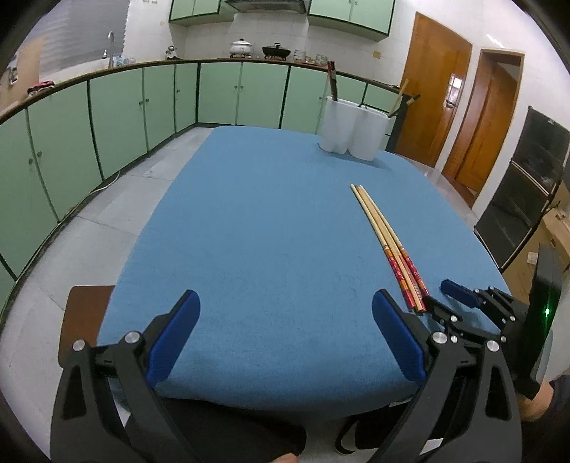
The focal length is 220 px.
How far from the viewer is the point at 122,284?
0.534ft

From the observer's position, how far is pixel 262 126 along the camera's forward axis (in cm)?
203.5

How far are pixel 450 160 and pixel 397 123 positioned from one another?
121.8 cm

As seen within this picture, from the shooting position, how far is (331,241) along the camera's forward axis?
253 millimetres

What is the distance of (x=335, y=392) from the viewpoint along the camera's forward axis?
0.431 ft

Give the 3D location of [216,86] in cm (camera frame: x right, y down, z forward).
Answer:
(-70.9, -149.0, 176.8)

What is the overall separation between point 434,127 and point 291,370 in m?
3.137

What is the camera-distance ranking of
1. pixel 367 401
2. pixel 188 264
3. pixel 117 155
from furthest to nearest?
pixel 117 155 > pixel 188 264 > pixel 367 401

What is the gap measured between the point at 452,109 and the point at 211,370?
3.301 metres

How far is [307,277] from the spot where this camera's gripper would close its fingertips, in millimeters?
81

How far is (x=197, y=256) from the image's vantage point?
0.206m

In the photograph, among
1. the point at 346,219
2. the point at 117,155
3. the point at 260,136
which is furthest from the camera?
the point at 117,155

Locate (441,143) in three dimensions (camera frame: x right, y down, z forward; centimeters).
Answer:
(209.8, -122.0, 223.5)

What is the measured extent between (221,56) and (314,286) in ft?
9.524

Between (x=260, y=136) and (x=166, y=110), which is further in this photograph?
(x=166, y=110)

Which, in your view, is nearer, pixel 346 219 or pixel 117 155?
pixel 346 219

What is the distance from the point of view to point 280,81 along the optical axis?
169.6cm

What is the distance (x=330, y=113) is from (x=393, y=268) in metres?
0.355

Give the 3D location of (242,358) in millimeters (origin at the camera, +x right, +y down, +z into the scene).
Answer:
(-33, 93, 142)

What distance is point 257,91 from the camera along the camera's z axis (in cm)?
178.9

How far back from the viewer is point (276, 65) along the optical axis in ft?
5.220

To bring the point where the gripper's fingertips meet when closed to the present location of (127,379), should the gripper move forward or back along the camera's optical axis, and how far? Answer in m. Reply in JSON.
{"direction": "back", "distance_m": 0.089}

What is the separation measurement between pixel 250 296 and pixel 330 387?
0.103 m

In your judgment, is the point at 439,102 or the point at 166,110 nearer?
the point at 166,110

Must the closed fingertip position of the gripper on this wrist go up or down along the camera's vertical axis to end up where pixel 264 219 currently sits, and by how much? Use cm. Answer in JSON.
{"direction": "up", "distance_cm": 5.2}

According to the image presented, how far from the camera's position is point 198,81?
1722 millimetres

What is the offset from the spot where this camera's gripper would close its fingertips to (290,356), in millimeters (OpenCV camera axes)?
(3, 59, 19)
